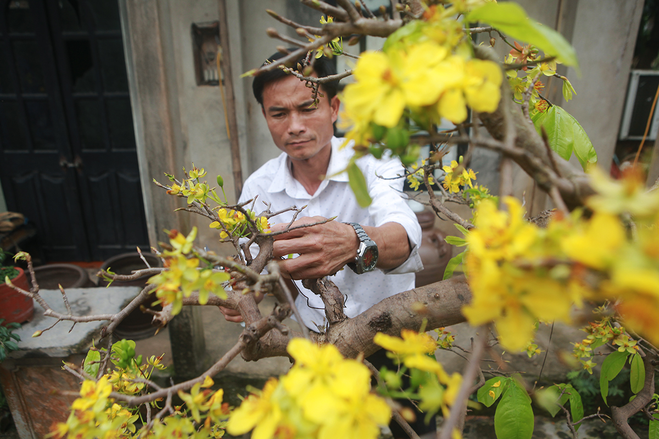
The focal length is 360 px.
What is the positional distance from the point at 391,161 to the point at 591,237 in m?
1.65

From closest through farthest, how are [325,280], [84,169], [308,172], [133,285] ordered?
[325,280] < [308,172] < [133,285] < [84,169]

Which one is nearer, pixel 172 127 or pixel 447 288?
pixel 447 288

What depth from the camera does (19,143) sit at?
13.7 ft

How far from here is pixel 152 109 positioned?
237 centimetres

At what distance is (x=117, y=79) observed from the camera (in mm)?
3883

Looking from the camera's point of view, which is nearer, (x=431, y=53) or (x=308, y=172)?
(x=431, y=53)

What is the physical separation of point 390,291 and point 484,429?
4.23 feet

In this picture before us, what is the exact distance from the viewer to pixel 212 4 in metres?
3.31

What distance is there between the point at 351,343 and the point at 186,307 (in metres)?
1.78

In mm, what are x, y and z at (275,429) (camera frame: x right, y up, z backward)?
(-59, -230, -395)

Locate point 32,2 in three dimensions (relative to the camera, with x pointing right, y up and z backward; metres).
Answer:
(-2.99, 2.19, -3.64)

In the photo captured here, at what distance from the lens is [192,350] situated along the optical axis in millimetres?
2619

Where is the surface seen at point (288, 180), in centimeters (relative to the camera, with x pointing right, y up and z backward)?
(-24, 23, -210)

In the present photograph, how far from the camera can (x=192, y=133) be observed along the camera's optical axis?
368 centimetres

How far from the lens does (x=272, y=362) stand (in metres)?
2.78

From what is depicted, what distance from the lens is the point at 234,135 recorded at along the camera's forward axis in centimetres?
346

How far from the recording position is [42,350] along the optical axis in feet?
6.43

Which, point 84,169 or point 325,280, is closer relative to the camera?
point 325,280

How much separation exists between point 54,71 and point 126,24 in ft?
4.85

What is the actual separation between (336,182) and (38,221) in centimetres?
421

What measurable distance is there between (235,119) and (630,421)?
3.81 meters

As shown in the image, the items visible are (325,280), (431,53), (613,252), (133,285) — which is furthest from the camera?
(133,285)
